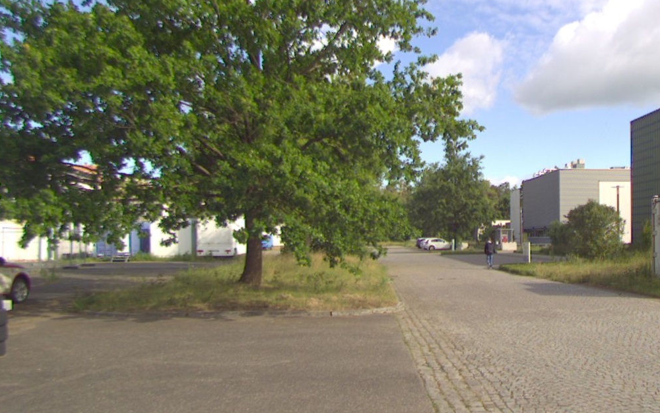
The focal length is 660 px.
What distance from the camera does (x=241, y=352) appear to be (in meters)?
8.80

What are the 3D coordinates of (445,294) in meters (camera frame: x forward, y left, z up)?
(17.64, -3.18, -2.32)

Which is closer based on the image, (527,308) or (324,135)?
(527,308)

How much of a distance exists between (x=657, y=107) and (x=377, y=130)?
1600 inches

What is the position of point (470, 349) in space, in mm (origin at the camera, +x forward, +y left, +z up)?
(8909, -1980, -1915)

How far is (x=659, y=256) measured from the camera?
1842 cm

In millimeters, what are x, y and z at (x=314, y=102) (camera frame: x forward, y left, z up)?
(12437, 245, 1839)

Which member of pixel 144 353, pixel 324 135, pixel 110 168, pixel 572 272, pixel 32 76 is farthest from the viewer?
pixel 572 272

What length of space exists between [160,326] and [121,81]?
410cm

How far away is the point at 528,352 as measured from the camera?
8.27 metres

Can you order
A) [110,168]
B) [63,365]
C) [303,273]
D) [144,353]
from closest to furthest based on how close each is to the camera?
[63,365] < [144,353] < [110,168] < [303,273]

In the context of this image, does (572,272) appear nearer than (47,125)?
No

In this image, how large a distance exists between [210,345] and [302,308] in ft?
14.6

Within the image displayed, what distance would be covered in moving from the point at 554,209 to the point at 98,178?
63855 mm

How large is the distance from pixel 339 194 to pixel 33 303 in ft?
27.2

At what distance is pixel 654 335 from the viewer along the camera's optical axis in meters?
9.13

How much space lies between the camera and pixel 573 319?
37.0 feet

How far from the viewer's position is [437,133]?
48.4 ft

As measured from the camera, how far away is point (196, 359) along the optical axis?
847 cm

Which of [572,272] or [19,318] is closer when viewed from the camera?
[19,318]

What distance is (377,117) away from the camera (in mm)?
12329

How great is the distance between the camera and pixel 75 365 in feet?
26.7

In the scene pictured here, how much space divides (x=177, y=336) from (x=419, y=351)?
155 inches
